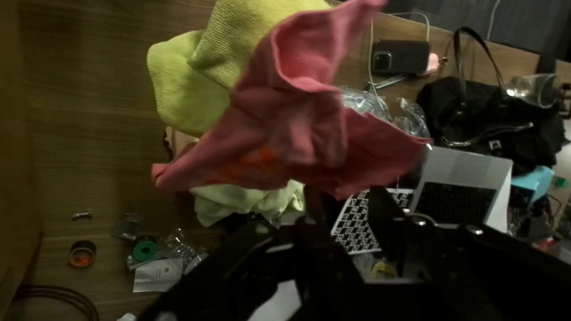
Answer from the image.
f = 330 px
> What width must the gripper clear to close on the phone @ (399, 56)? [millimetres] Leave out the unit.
72
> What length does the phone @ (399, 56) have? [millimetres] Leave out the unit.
137
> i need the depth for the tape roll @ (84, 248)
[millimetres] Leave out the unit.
680
